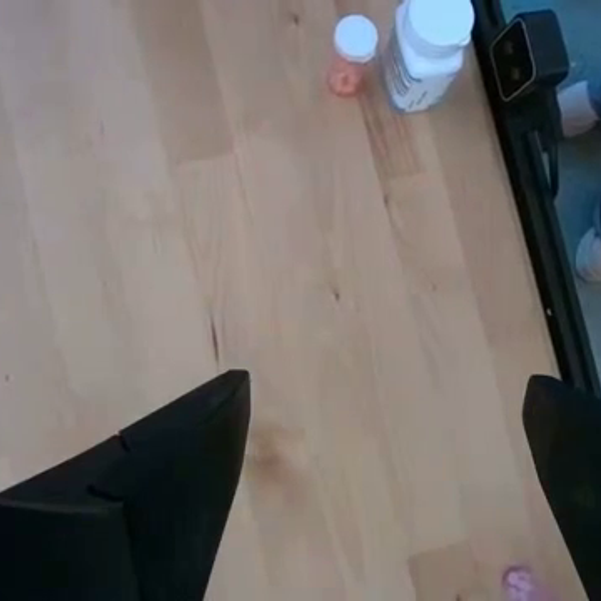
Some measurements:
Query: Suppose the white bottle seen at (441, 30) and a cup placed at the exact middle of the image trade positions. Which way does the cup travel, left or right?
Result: right
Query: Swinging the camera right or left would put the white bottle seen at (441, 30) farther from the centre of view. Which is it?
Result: left
